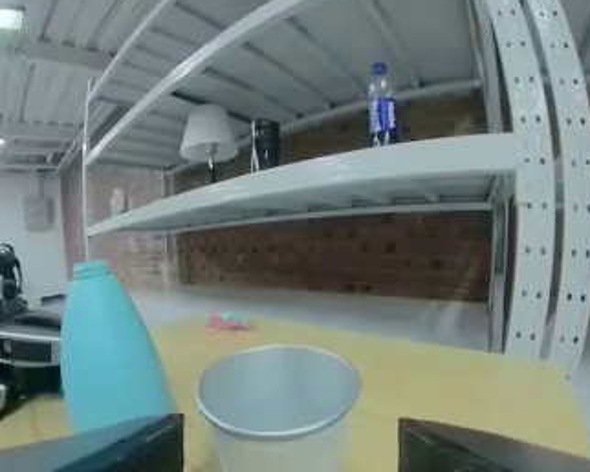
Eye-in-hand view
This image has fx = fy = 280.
the spot at pixel [121, 350] observed depth (cm) ... 15
3D dist the cup at [281, 436] to the spot at pixel [506, 299] (cm) ... 93
the cup at [281, 436] camera depth (cm) ... 8
